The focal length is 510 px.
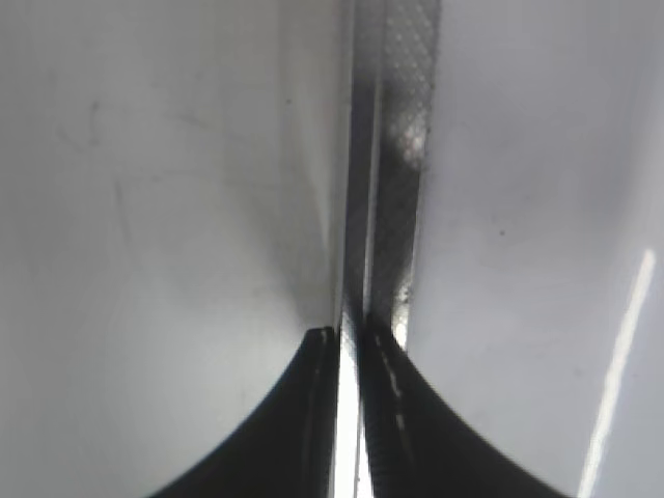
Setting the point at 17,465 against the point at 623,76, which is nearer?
the point at 623,76

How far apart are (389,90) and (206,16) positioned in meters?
0.039

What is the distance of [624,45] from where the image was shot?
0.104 m

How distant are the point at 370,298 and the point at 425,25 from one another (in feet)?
0.194

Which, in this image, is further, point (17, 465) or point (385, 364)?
point (17, 465)

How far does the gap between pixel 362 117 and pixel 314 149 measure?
0.013 metres

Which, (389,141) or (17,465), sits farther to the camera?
(17,465)

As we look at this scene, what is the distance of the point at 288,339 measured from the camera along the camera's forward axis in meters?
0.128

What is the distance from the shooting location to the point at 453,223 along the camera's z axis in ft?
0.384

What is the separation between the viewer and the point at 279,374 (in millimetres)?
130

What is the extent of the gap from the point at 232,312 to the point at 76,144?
1.99 inches

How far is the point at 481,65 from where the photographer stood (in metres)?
0.105

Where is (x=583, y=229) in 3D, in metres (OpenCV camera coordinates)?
(0.059, -0.001, 0.120)

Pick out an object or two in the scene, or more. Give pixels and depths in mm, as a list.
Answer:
- frame rail (399,206): 112 mm

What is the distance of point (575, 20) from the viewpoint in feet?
0.333

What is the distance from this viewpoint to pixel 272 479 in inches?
2.53

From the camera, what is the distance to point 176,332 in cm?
12.4

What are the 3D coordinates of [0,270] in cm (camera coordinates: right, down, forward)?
(-7.6, 0.9, 11.8)
